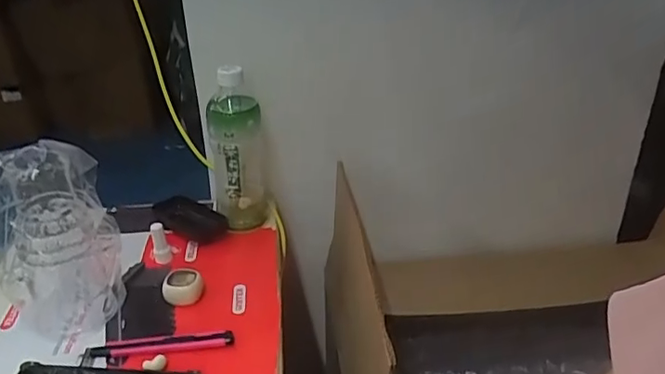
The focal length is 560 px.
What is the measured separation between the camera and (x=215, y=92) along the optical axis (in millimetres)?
658

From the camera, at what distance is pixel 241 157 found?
68.1 centimetres

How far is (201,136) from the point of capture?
0.759 meters

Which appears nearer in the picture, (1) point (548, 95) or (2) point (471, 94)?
(2) point (471, 94)

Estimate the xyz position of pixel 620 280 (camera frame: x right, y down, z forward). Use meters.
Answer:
(0.474, 0.154, 0.940)

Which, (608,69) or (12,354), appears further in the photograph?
(608,69)

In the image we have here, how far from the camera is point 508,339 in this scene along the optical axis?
84.4cm

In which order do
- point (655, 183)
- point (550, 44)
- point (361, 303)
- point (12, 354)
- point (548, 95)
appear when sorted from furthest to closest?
point (655, 183) → point (361, 303) → point (548, 95) → point (550, 44) → point (12, 354)

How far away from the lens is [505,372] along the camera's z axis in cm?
82.3

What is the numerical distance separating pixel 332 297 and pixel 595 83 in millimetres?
471

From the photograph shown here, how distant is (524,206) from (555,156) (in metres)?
0.099

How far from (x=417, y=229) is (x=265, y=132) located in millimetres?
306

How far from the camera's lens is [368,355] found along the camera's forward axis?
91.3 centimetres

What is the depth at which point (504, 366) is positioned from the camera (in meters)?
0.829

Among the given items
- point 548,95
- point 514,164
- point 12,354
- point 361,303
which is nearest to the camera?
point 12,354

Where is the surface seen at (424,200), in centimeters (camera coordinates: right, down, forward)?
(13.1, 1.9, 80.2)

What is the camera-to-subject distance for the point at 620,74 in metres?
0.747

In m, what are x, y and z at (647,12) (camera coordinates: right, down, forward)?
(0.389, -0.215, 0.714)

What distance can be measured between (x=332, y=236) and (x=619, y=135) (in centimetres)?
44.1

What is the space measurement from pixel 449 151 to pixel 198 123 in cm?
33.1

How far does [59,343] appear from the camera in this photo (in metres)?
0.532

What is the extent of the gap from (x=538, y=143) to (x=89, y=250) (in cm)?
56.8

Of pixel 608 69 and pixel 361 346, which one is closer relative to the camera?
pixel 608 69
